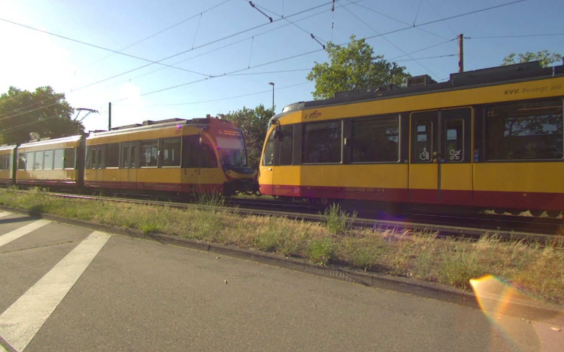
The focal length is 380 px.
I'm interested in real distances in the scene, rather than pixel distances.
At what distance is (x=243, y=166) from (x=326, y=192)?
4.68 meters

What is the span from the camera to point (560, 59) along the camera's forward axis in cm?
886

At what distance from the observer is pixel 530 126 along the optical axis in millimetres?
8789

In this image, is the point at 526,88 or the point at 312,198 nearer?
the point at 526,88

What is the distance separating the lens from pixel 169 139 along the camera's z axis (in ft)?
55.3

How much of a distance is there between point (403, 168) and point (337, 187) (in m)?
2.05

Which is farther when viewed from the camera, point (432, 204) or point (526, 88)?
point (432, 204)

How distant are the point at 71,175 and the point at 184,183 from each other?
11170 millimetres

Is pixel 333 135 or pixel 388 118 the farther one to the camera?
pixel 333 135

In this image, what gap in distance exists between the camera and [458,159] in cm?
965

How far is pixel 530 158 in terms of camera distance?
29.0 ft

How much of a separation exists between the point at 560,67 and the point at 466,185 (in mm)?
3185

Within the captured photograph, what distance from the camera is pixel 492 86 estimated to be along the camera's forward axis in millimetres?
9289

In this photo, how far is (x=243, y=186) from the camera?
14760mm

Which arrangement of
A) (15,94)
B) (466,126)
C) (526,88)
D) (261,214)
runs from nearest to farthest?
(526,88), (466,126), (261,214), (15,94)

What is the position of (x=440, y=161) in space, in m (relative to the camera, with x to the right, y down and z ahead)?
(4.00, -0.37, 9.88)

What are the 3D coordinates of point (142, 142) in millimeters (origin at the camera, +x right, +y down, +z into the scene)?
(-6911, -1638, 18250)

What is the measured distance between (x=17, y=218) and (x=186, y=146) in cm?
676

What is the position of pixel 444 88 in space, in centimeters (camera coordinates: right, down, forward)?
(417, -220, 999)

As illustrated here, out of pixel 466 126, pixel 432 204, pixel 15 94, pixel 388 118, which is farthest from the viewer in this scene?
pixel 15 94

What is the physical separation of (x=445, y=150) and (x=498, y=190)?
1.45m

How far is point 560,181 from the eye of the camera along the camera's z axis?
8.45 meters

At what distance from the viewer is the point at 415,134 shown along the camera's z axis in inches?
403
